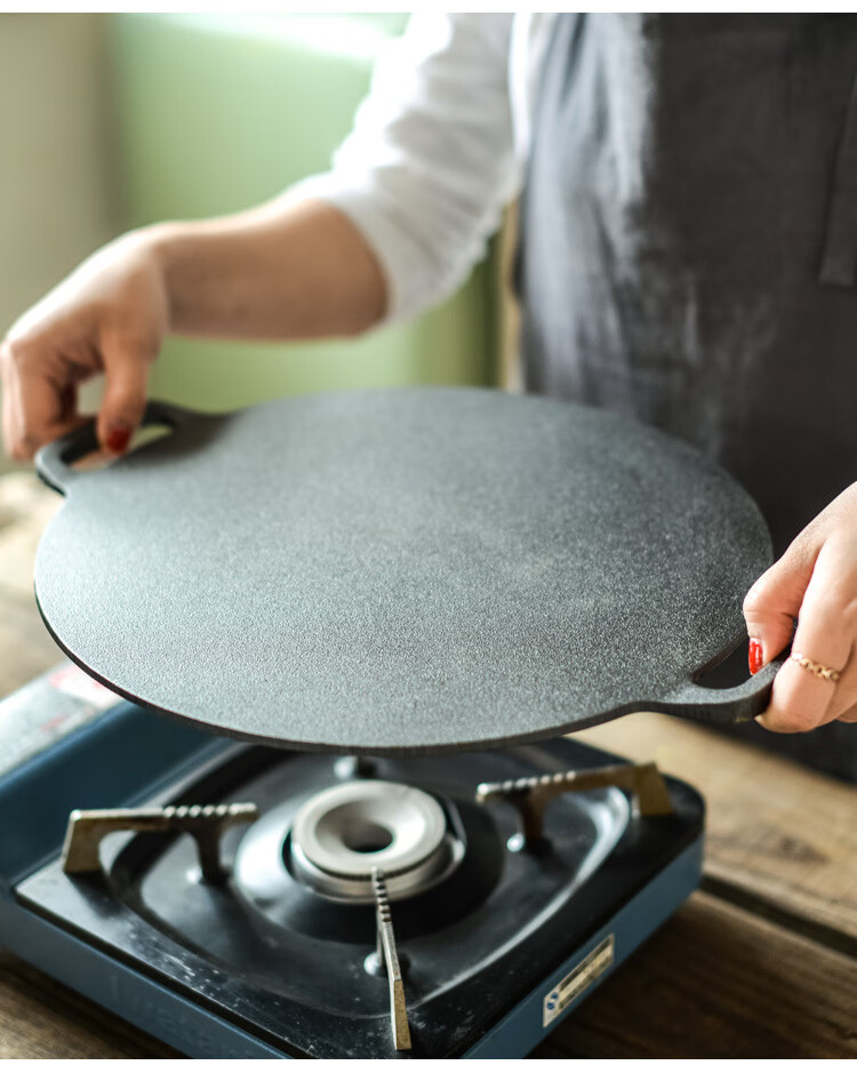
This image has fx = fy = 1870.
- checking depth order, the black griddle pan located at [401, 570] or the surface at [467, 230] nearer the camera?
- The black griddle pan located at [401, 570].
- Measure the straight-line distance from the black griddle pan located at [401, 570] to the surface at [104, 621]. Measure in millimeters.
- It comes to 138 mm.
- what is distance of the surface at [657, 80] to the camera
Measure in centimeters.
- The surface at [657, 80] sits about 105.0 cm away.
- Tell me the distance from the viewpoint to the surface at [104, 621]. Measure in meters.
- 0.830 m, roughly.
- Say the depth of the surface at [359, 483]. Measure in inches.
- Approximately 36.9 in.
